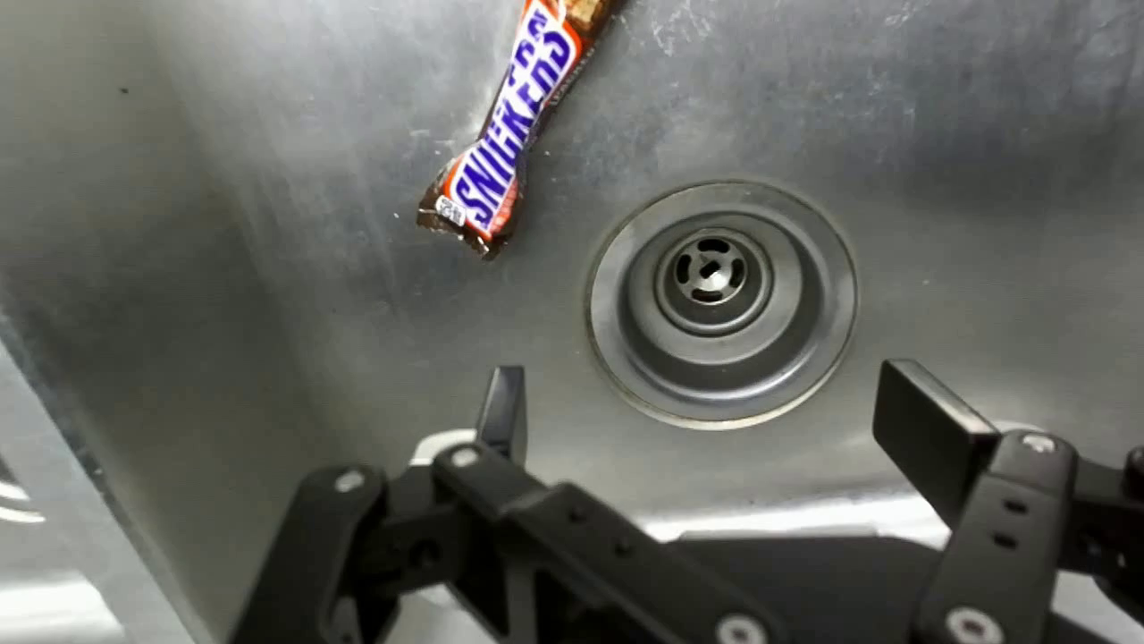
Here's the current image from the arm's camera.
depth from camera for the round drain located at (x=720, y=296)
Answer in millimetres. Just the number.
316
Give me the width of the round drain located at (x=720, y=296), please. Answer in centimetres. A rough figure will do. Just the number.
11
